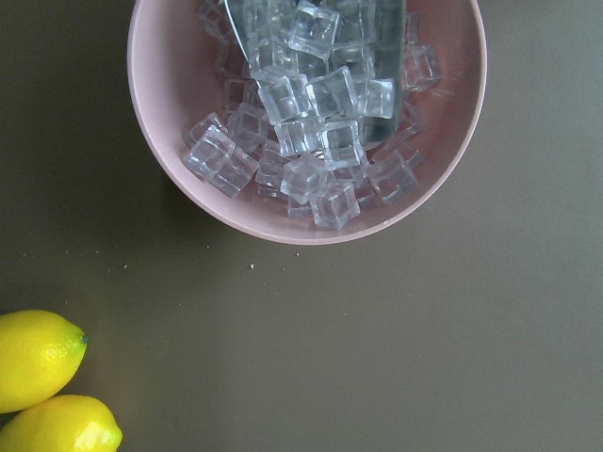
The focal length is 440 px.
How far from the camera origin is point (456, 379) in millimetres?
361

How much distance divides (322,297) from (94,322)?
18.2cm

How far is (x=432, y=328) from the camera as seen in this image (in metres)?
0.357

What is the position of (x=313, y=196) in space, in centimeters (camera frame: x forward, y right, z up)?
(26.9, 0.7, 1.7)

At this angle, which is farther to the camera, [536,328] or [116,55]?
[536,328]

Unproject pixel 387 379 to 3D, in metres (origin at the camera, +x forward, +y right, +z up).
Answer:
(0.358, 0.070, -0.128)

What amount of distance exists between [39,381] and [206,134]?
20.2 cm

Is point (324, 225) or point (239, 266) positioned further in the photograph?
point (239, 266)

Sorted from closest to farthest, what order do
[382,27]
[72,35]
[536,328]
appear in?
[382,27]
[72,35]
[536,328]

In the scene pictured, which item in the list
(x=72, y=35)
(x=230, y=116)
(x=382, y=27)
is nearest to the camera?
(x=382, y=27)

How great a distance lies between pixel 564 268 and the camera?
0.358 meters

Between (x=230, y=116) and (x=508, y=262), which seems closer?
(x=230, y=116)

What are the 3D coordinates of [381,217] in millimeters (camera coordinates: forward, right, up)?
(258, 46, 4)

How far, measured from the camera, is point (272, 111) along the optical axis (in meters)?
0.255

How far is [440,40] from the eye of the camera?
0.279 m

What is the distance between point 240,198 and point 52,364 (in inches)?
6.81

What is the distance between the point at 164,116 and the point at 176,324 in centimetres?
16.9

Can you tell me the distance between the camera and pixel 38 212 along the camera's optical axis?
33.7cm

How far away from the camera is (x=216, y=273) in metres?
0.346

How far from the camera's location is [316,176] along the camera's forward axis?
266 mm

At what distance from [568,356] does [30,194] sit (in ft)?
1.489

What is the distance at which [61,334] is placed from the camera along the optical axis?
1.005ft

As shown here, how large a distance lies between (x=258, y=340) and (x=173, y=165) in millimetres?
167
